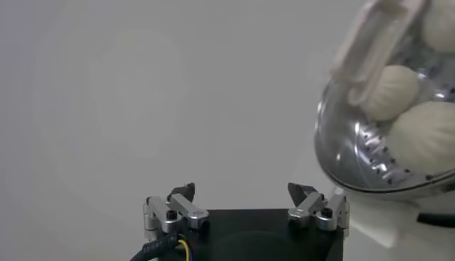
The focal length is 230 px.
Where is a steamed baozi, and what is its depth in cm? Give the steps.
Location: (421, 137)
Edge pixels: (420, 104), (420, 173)
Size in pixels = 173 - 104 = 69 px
Real size ≈ 7.3 cm
Depth = focal length × real size / size in pixels = 230 × 7.3 / 69 = 24.3 cm
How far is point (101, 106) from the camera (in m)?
0.546
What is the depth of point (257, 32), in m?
0.571
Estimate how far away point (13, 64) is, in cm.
52.5
